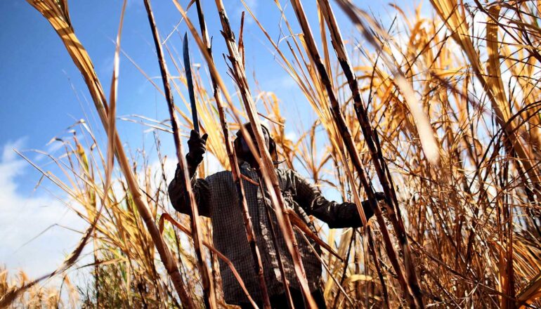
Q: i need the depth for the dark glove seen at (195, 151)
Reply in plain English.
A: The camera sees the dark glove seen at (195, 151) at a depth of 102.0 inches.
